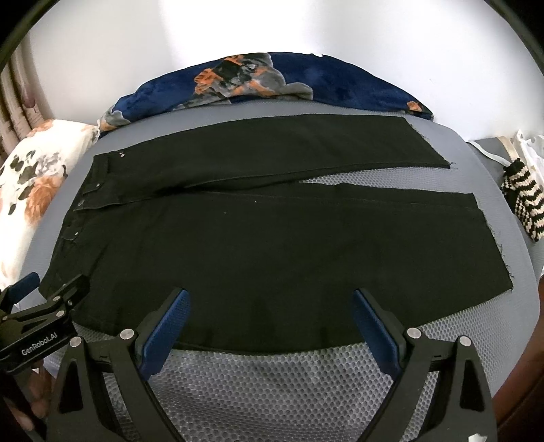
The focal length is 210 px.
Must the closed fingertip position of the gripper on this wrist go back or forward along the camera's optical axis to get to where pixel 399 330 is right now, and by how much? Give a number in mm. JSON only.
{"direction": "back", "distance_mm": 60}

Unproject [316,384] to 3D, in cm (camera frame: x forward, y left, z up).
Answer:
(13.6, -3.6, -12.7)

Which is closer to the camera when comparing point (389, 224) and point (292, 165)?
point (389, 224)

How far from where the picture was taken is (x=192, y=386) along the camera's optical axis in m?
0.136

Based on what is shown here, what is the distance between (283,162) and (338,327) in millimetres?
227

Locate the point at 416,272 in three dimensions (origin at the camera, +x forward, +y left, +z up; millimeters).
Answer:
(183, -155, -46)

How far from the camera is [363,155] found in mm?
298

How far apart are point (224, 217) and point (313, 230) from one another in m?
0.102

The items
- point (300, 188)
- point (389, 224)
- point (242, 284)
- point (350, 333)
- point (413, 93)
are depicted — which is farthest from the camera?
point (413, 93)

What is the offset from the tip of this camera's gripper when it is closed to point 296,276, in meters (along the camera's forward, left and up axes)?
(0.065, -0.022, -0.007)

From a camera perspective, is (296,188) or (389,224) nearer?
(389,224)

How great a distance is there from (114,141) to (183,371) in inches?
23.13

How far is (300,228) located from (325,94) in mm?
373

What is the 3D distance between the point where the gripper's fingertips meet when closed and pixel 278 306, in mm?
58

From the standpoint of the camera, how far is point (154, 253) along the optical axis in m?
0.217

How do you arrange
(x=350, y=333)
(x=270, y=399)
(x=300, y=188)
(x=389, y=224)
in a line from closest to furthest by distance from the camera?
(x=270, y=399) < (x=350, y=333) < (x=389, y=224) < (x=300, y=188)

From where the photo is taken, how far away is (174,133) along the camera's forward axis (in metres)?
0.382

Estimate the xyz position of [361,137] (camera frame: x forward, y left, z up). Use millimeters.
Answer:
(330, -163, 168)

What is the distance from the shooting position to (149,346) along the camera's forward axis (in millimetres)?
63

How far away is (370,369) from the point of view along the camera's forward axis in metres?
0.137

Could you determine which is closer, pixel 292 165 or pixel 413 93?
pixel 292 165

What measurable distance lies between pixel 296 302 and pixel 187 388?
130mm

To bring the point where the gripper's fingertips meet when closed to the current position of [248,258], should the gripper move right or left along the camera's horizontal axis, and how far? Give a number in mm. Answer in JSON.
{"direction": "left", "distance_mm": 25}

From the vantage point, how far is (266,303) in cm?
18.1

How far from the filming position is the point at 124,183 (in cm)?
27.5

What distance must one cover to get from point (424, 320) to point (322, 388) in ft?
0.391

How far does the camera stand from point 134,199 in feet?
0.872
